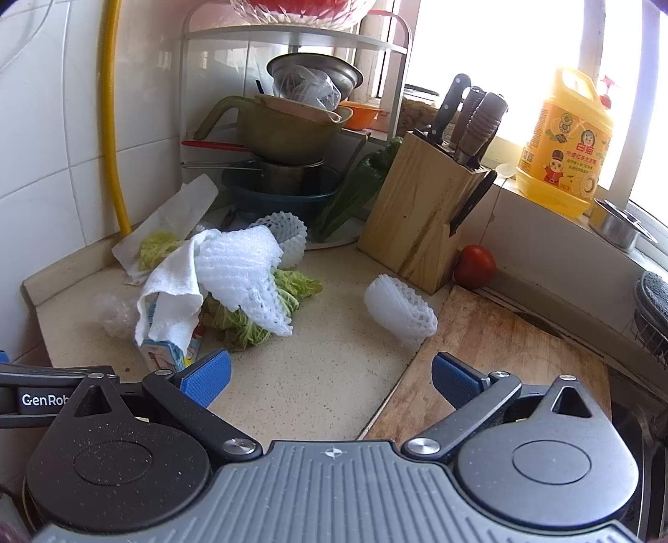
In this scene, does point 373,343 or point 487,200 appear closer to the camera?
point 373,343

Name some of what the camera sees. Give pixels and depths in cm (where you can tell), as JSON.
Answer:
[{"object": "detergent jug", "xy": [563, 146], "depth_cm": 33.9}, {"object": "wooden knife block", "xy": [417, 217], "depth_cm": 43.5}, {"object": "wooden cutting board", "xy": [493, 355], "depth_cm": 34.4}, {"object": "tomato", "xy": [474, 266], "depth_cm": 45.5}, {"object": "loose foam net", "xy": [398, 309]}]

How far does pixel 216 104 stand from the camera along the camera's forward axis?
45.4 cm

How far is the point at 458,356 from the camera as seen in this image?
337mm

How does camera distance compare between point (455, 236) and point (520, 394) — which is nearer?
point (520, 394)

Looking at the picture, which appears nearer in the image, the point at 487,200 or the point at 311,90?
the point at 311,90

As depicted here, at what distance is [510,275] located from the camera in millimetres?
476

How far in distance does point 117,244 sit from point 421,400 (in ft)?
1.527

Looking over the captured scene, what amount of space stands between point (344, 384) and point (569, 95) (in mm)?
508

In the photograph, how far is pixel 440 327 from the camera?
14.71 inches

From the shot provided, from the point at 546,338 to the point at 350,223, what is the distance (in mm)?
401

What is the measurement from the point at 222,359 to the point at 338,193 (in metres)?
0.399

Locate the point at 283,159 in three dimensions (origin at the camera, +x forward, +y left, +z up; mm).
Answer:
(468, 80, 193)

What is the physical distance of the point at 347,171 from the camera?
0.519m

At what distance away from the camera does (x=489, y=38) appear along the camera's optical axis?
1.379 ft

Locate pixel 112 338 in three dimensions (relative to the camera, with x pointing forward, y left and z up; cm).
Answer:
(30.9, 26.9, -6.9)

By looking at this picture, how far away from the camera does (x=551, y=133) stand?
0.340m

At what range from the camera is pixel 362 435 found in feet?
0.835
